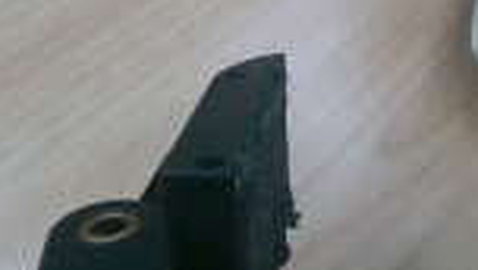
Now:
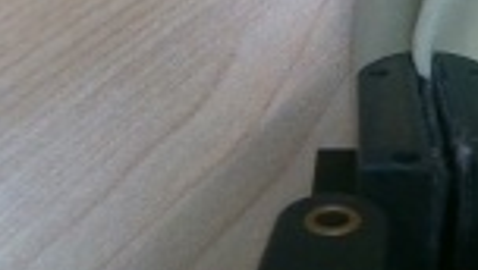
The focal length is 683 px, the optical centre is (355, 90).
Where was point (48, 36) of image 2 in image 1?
out of view
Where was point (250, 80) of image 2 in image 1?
out of view
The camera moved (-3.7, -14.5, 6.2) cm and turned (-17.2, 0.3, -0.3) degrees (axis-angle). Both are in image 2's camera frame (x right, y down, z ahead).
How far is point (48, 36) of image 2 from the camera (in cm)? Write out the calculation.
In image 1: out of view, so can't triangulate
Estimated depth ≈ 12.3 cm
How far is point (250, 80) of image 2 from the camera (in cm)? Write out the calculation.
In image 1: out of view, so can't triangulate
Estimated depth ≈ 12.4 cm
